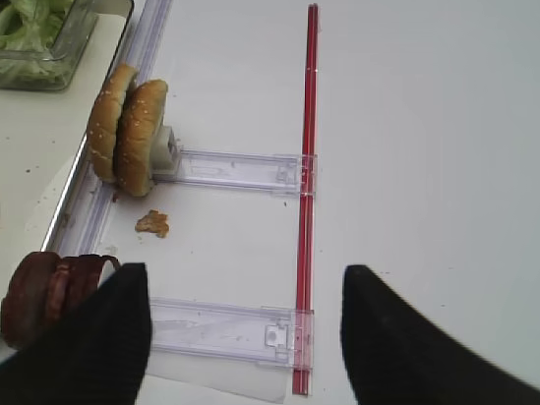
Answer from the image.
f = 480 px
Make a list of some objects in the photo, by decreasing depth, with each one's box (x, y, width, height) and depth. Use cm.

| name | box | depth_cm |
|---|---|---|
| brown crumb | [135, 210, 34, 28] | 37.7 |
| red rod | [292, 4, 27, 391] | 31.0 |
| dark brown bun | [0, 252, 120, 97] | 28.1 |

